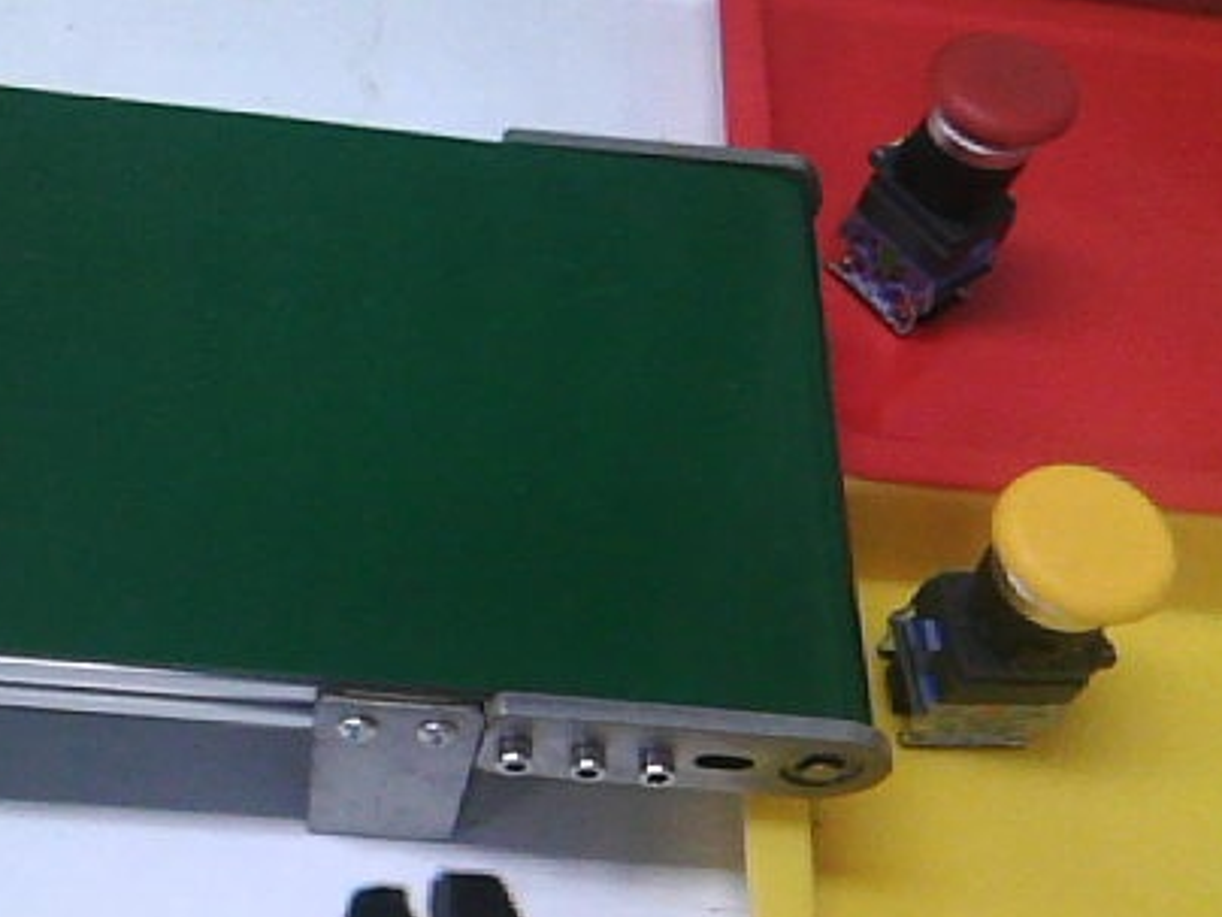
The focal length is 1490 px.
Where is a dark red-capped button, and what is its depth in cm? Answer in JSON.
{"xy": [1002, 89], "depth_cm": 37.3}
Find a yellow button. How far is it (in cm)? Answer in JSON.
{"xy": [1084, 543], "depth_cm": 30.6}
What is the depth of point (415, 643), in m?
0.288
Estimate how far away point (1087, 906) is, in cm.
34.7
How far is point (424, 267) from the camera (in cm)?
33.6
